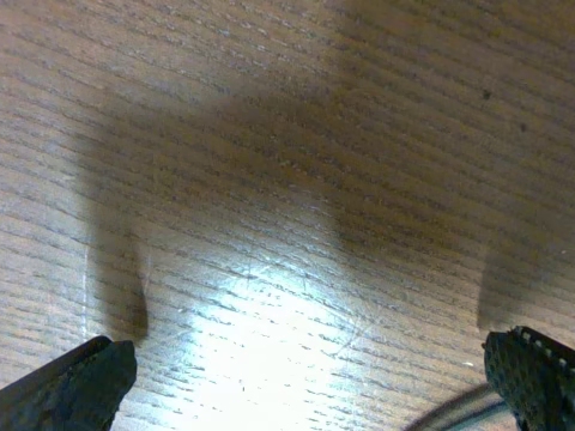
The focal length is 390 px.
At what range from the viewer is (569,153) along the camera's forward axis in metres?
0.089

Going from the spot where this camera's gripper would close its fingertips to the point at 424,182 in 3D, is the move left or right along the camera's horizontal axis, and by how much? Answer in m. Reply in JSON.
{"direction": "right", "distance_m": 0.028}

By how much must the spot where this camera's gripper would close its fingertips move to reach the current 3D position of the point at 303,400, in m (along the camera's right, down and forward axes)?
(0.000, 0.018, 0.014)

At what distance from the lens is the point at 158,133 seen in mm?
88

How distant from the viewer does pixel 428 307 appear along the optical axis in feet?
0.330

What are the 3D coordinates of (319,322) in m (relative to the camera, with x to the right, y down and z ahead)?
(0.008, 0.028, 0.102)

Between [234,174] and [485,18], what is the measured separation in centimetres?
6.5

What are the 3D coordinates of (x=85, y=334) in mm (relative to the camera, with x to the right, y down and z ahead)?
(-52, 31, 103)

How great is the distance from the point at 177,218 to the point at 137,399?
0.179 ft

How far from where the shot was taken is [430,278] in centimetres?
9.8

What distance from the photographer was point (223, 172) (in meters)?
0.091

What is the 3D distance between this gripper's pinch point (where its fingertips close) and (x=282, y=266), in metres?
0.022

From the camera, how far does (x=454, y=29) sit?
0.267 ft

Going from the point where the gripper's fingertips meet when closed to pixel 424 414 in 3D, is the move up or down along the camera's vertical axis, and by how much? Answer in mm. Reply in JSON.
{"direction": "down", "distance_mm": 24}

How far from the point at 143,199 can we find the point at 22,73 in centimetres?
3.5

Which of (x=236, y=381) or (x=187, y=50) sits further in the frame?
(x=236, y=381)

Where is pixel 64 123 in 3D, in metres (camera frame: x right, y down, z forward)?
(-0.049, -0.020, 0.088)

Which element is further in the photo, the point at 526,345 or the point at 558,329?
the point at 558,329

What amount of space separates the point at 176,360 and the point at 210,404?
1.7 centimetres

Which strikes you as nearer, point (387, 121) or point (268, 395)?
point (387, 121)

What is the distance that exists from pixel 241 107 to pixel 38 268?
0.064 m

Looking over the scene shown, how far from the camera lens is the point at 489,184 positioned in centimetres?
9.1

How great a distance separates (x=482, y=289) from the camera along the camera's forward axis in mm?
99

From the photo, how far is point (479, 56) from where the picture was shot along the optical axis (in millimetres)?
83

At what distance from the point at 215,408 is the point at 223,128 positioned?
77mm
